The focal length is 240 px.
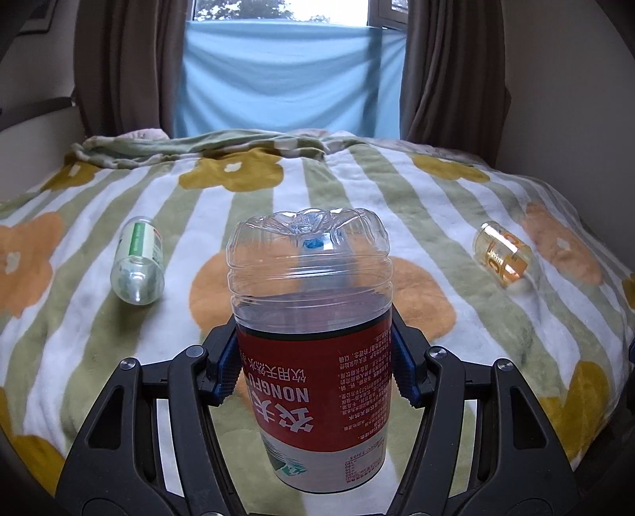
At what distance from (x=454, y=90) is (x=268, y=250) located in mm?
1238

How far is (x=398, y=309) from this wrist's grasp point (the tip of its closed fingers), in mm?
130

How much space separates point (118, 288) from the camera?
0.185 meters

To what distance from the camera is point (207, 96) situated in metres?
0.885

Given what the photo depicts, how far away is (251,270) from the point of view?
71 mm

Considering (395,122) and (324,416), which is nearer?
(324,416)

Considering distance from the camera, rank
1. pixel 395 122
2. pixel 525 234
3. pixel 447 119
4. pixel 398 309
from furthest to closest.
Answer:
pixel 395 122 > pixel 447 119 > pixel 525 234 > pixel 398 309

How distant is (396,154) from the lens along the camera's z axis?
59.4cm

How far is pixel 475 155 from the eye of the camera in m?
0.958

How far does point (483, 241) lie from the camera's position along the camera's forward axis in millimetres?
290

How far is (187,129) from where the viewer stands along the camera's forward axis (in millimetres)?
952

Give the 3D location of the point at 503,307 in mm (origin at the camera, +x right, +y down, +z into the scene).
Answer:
(221, 75, 222)

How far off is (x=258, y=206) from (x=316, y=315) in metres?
0.356

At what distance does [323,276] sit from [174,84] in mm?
1133

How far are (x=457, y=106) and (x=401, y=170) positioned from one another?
2.543ft

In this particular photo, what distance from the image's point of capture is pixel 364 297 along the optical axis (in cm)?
6.9

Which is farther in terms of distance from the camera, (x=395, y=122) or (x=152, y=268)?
(x=395, y=122)

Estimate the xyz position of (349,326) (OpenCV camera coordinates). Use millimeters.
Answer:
(9, 23, 65)

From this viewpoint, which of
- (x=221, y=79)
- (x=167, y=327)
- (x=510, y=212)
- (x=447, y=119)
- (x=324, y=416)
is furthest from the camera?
(x=447, y=119)

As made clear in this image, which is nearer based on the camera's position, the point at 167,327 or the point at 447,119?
the point at 167,327

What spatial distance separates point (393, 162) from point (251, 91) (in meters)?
0.777

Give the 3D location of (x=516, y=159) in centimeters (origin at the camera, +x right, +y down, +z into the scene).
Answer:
(98.5, -42.0, 86.0)

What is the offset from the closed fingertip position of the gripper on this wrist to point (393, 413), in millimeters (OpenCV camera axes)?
(56, 91, 12)

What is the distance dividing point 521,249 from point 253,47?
118.2 centimetres

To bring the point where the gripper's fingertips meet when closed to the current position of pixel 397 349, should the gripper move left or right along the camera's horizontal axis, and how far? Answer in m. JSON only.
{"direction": "right", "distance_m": 0.029}

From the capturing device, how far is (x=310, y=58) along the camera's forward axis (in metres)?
0.877

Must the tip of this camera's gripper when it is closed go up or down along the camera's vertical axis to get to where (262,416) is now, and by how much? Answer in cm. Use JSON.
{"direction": "down", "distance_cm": 2.7}
